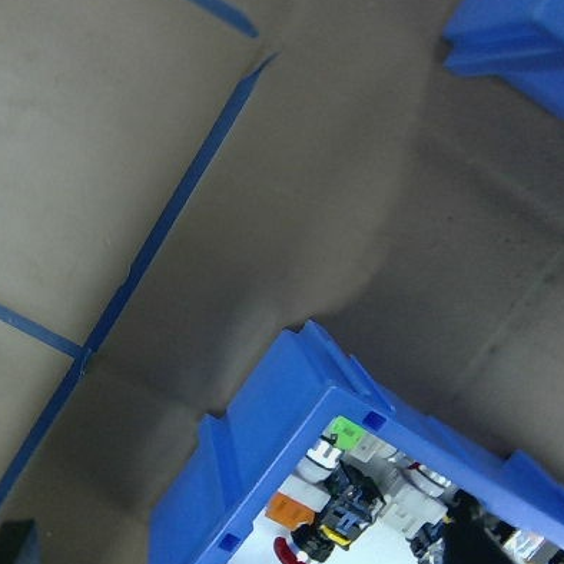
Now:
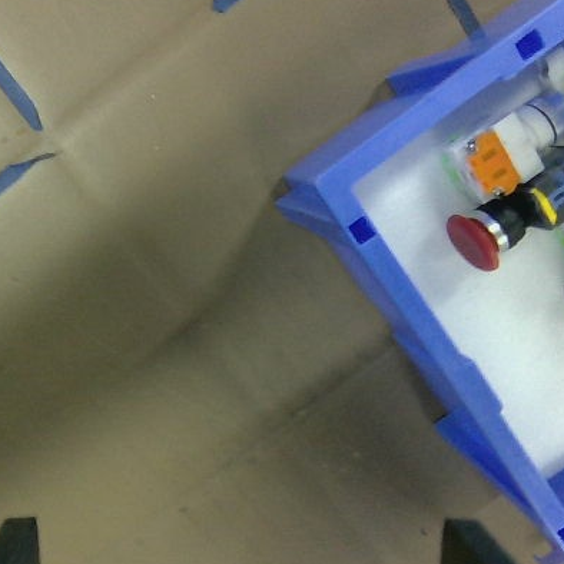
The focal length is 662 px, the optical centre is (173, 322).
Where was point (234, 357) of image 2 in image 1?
[508, 179]
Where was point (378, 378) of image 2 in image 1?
out of view
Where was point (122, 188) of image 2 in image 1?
[353, 53]
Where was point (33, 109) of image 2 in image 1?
[247, 10]
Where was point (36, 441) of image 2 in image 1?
[339, 330]
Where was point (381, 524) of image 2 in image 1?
out of view
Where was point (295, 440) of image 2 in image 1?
out of view
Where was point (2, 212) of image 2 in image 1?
[246, 124]
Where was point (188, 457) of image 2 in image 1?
[487, 294]
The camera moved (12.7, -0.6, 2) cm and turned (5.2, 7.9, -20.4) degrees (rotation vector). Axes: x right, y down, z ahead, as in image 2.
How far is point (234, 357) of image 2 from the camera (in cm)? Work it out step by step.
Match in image 1: (508, 179)
Lens distortion: small
With the camera's turn undone = (508, 179) rotated by (-5.2, -7.9, 20.4) degrees = (416, 348)
Disparity in x = 416 - 234 = 182 px
Pixels from centre = 416 - 173 = 243 px
Depth = (focal length · move right - pixels from centre · move ahead) / disparity = (662 · 12.7 - 243 · 2) / 182 = (8407.4 - 486) / 182 = 7921.4 / 182 = 43.5 cm
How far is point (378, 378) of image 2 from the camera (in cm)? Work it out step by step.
Match in image 1: out of view, so can't triangulate
Depth ≈ 44.4 cm
